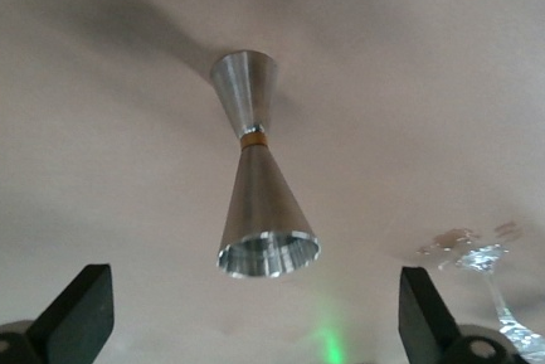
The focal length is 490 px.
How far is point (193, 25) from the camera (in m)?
0.257
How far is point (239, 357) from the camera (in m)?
0.844
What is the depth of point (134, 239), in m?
0.434
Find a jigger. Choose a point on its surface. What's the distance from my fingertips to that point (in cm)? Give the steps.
Where the fingertips would meet: at (256, 294), depth ≈ 16.4 cm
Jigger: at (257, 194), depth ≈ 22.2 cm
Forward = object depth − fingertip depth = 22.2 − 16.4 = 5.8 cm
Right of the fingertips ≈ -0.3 cm
Down from the fingertips ≈ -2.4 cm
Distance = √(forward² + right² + down²) = √(5.8² + (-0.3)² + (-2.4)²) = 6.3 cm
